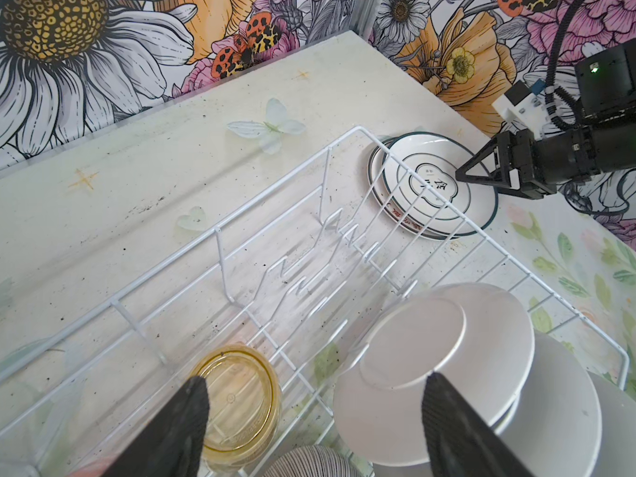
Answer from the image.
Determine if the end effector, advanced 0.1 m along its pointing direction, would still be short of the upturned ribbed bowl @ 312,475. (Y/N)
N.
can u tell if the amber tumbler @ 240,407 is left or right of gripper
left
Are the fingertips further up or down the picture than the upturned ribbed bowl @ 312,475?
Up.
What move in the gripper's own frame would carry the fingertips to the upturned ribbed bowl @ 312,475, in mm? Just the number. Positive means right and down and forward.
[-1, 171, 64]
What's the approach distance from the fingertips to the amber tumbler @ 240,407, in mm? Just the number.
127
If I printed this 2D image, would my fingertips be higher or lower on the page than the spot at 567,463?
Higher.
